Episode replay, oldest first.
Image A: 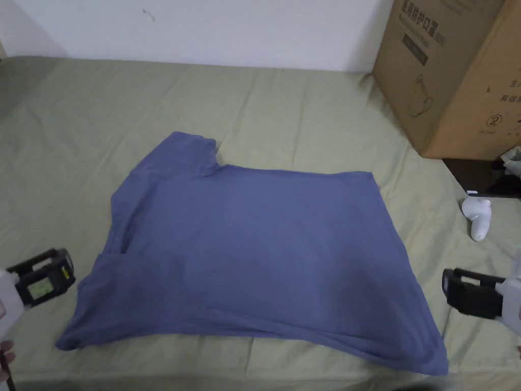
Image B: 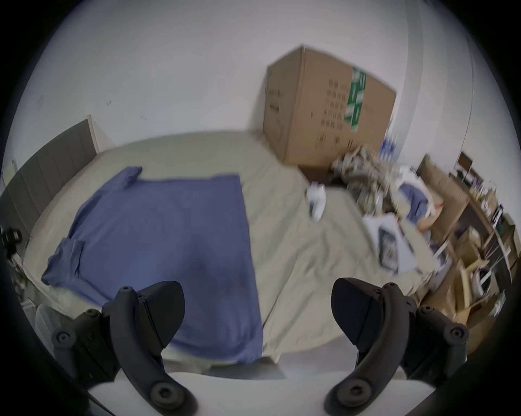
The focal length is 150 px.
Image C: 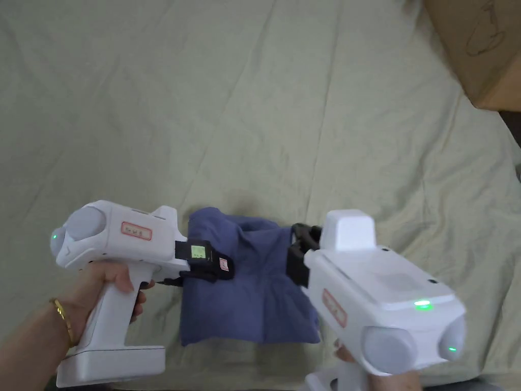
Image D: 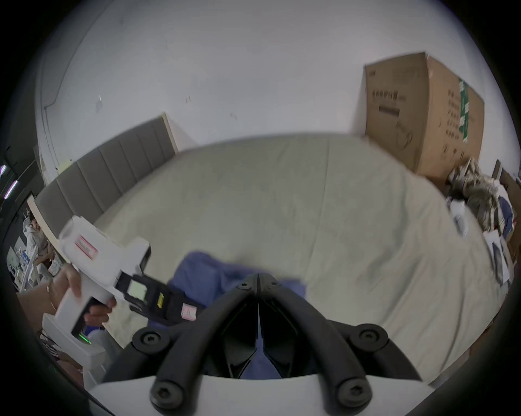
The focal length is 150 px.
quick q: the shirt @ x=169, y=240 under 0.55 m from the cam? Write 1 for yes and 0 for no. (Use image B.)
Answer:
1
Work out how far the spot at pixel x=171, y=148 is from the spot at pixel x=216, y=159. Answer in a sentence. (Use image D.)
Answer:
The distance from the spot at pixel x=171, y=148 to the spot at pixel x=216, y=159 is 0.696 m.
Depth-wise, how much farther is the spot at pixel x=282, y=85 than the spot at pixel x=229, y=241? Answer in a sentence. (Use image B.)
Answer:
The spot at pixel x=282, y=85 is farther from the camera than the spot at pixel x=229, y=241 by 0.144 m.
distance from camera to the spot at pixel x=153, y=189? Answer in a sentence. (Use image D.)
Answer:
From where the picture was taken, the spot at pixel x=153, y=189 is about 0.600 m away.
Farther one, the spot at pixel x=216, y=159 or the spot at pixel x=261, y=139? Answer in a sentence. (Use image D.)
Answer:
Comparing the spot at pixel x=261, y=139 and the spot at pixel x=216, y=159, the more distant object is the spot at pixel x=261, y=139.
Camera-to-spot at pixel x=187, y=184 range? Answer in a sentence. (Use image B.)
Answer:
The image puts the spot at pixel x=187, y=184 at a depth of 0.486 m.
